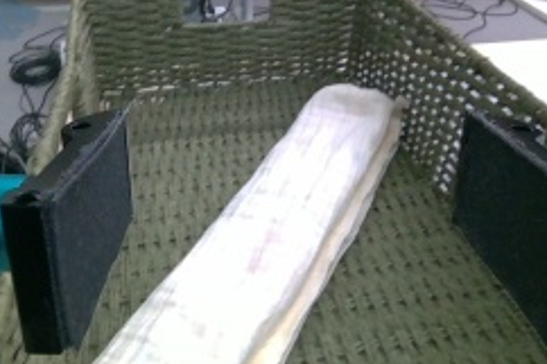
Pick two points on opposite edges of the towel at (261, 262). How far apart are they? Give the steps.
Real size ≈ 7.7 cm
Opposite edges: (213, 222), (312, 304)
Size in the image = √((312 - 213)² + (304 - 222)²) = 129 px
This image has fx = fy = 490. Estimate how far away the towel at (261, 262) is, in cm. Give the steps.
Distance = focal length · real size / size in the image = 490 · 7.7 / 129 = 29.2 cm
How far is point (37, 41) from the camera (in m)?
2.112
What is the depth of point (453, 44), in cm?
31.9
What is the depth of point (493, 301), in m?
0.288
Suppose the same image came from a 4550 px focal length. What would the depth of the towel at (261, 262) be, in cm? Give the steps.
Distance = focal length · real size / size in the image = 4550 · 7.7 / 129 = 271.6 cm
